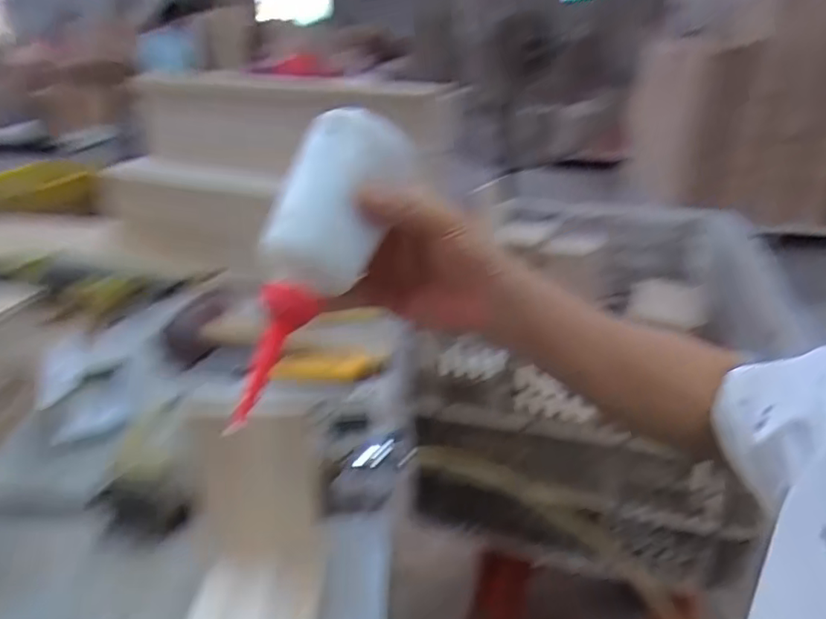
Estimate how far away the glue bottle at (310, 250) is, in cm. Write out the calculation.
Edges: (400, 128), (224, 433)
True span ≈ 19.0 cm
Apparent span = sqrt((400 - 224)^2 + (433 - 128)^2) = 352 px
Focal length ≈ 580 px
Distance from the camera = focal length * true span / apparent span = 580 * 19.0 / 352 = 31.3 cm
